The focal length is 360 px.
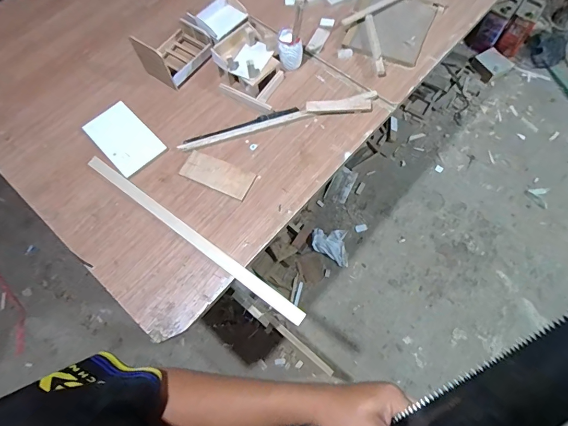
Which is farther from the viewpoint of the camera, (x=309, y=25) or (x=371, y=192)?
(x=371, y=192)

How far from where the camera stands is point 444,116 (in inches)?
68.64

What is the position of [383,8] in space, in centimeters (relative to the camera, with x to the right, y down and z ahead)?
(29.3, -59.8, 104.1)

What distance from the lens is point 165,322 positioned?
75.1cm

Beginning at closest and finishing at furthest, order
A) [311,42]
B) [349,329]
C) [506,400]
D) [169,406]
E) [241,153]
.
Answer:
[506,400] < [169,406] < [241,153] < [311,42] < [349,329]

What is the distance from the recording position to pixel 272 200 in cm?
84.3

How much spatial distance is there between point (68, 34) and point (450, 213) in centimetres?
153.1

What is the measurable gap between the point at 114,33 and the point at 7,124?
377mm

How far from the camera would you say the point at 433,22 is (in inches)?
40.20

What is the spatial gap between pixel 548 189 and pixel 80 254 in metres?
1.795

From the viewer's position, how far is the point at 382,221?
1.566 m

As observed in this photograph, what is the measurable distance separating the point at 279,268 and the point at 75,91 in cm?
92.4

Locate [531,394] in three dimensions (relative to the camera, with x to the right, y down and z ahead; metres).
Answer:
(0.170, 0.125, 0.241)

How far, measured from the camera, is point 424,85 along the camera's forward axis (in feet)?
5.837

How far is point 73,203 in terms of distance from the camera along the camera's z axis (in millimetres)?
865

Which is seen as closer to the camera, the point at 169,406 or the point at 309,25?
the point at 169,406

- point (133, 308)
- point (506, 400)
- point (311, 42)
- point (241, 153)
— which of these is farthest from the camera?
point (311, 42)

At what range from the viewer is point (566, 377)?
8.60 inches

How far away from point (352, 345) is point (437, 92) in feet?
4.180

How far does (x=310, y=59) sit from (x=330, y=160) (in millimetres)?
334

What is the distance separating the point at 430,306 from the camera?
1.414 meters

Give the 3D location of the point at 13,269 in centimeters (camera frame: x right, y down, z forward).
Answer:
(-108.8, 22.6, 149.6)

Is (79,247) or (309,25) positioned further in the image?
(309,25)
